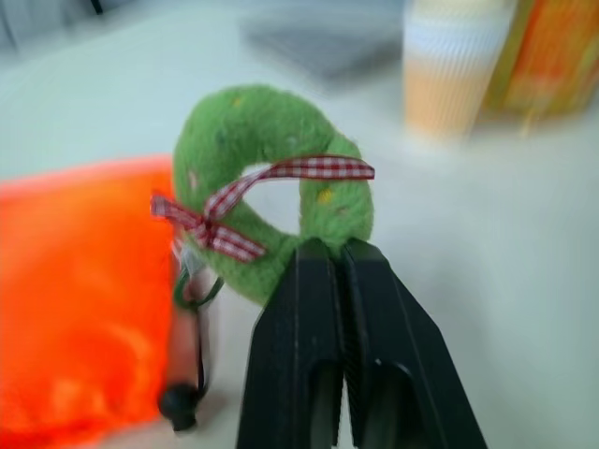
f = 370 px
> Report the depth value at point (x=434, y=37).
approximately 9.8 inches
> From where the camera sits, does point (x=252, y=298) lie nearer than point (x=153, y=382)? Answer yes or no.
yes
> So how far away from us is point (x=406, y=131) in this picture?
approximately 12.5 inches
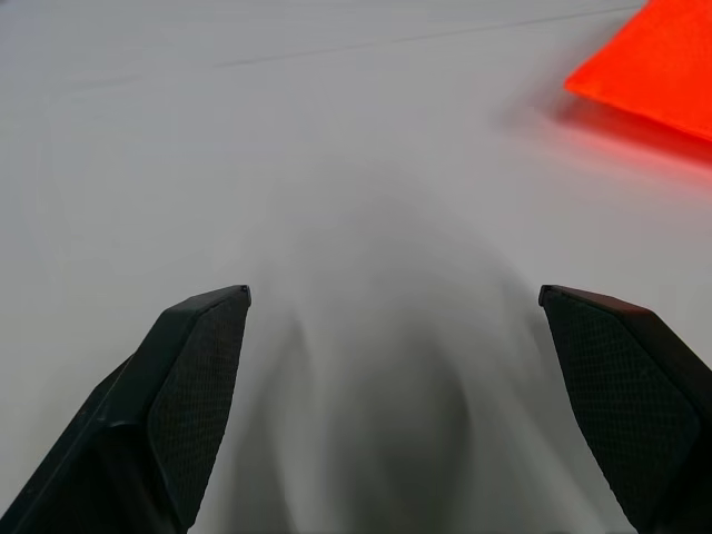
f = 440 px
> Report the depth value at point (x=383, y=309).
approximately 5.3 inches
> From where the camera sits, does point (x=100, y=386) lie nearer than point (x=288, y=442)? Answer yes or no.
yes
> So how far away from us is point (x=462, y=493) in this picture?
approximately 3.9 inches
